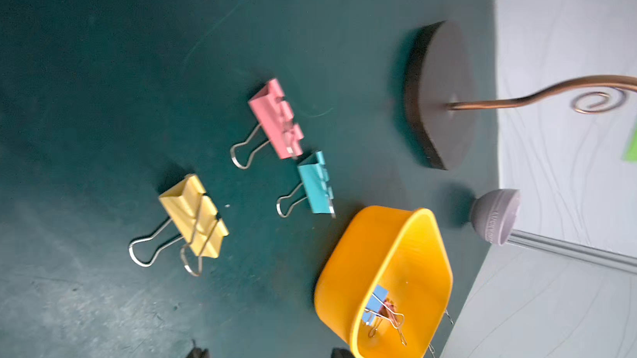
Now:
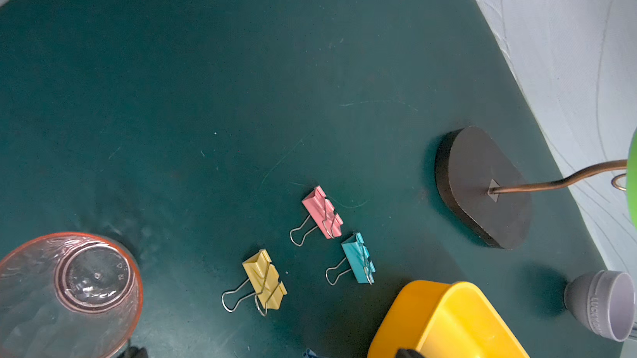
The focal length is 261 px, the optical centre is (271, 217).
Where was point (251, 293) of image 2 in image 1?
[176, 237]
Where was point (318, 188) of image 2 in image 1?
[273, 83]
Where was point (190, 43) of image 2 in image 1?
out of view
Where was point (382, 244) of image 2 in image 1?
[341, 164]
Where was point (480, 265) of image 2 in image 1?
[420, 187]
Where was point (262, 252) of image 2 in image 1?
[191, 179]
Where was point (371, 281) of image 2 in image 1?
[329, 211]
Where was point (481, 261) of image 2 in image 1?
[423, 182]
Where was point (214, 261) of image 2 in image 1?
[108, 194]
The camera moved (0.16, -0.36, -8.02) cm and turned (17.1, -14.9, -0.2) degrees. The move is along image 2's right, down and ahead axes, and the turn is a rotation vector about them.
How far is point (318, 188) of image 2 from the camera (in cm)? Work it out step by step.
Same point in image 1: (273, 83)
Lens distortion: small, but non-square pixels can throw off triangulation
Depth by eye: about 27.9 cm
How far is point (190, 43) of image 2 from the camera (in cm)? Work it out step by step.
Same point in image 1: out of view, so can't triangulate
Depth by eye: about 23.8 cm
